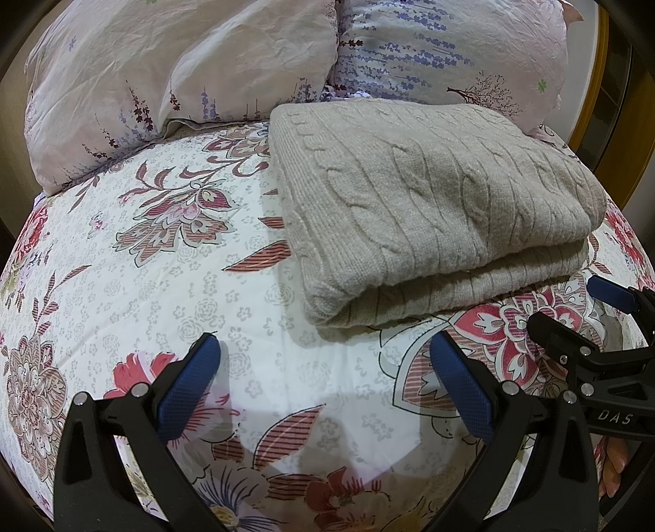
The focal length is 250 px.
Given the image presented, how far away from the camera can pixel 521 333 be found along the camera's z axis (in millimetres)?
113

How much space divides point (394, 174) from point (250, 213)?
0.10m

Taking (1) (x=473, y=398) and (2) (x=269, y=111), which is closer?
(1) (x=473, y=398)

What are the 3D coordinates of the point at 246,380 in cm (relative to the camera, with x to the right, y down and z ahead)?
(-3.4, 4.8, 9.8)

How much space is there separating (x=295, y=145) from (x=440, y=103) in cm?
28.7

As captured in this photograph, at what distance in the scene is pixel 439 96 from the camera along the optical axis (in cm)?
25.9

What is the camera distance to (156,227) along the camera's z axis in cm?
15.7

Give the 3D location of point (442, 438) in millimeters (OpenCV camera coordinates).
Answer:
(52, 76, 84)

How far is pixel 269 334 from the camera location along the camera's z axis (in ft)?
0.36

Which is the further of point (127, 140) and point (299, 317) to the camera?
point (127, 140)

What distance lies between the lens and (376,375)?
10.3 cm

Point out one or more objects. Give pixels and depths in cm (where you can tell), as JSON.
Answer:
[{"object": "beige cable-knit sweater", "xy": [430, 205]}, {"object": "floral bedspread", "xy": [164, 266], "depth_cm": 13.5}]

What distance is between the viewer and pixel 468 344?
0.11m

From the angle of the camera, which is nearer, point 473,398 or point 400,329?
point 473,398

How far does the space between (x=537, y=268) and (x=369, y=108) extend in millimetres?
148

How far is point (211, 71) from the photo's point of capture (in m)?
0.18

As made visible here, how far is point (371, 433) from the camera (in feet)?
0.28

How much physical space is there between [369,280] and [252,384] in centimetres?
6.6
